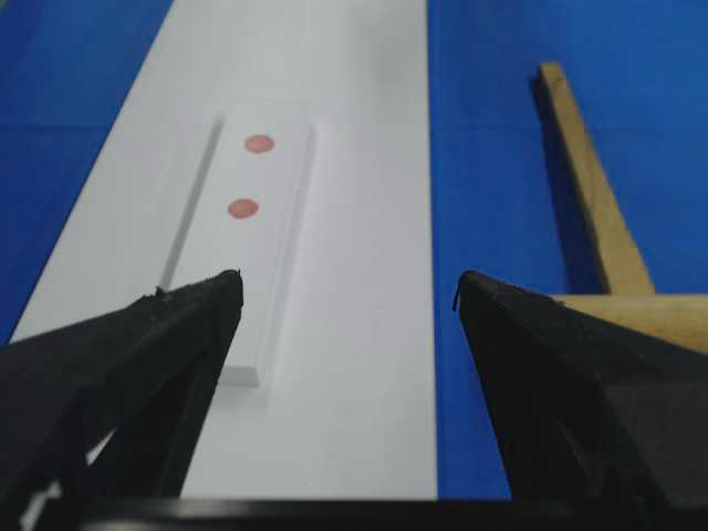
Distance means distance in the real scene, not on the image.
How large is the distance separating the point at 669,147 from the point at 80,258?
38.9cm

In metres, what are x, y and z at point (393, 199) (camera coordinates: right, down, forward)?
(0.032, -0.039, 0.442)

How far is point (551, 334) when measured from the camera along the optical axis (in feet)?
0.372

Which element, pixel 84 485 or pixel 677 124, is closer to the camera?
pixel 84 485

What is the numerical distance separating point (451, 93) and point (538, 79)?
7.0 cm

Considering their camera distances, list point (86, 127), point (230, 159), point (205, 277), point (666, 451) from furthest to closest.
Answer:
point (86, 127) > point (230, 159) > point (205, 277) > point (666, 451)

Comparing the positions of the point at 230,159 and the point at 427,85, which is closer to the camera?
the point at 230,159

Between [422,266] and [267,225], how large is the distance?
9.1cm

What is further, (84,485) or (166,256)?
(166,256)

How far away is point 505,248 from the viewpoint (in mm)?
413

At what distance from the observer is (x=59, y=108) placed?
52.0 centimetres

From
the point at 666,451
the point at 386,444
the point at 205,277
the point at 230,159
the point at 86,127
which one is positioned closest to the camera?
the point at 666,451

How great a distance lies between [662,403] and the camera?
0.089 metres

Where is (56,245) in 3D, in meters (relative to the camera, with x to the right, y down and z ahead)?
(-0.169, -0.010, 0.419)

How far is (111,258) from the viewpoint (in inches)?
16.16

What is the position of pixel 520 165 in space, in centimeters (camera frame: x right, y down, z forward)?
(11.9, -6.4, 46.7)

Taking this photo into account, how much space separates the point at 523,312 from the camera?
126mm

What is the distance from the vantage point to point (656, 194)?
1.463ft

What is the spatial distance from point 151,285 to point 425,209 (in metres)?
0.170

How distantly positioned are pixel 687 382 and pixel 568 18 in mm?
576

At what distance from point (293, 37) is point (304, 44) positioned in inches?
0.63

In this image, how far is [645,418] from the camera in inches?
3.47

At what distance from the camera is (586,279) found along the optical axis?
1.299 feet
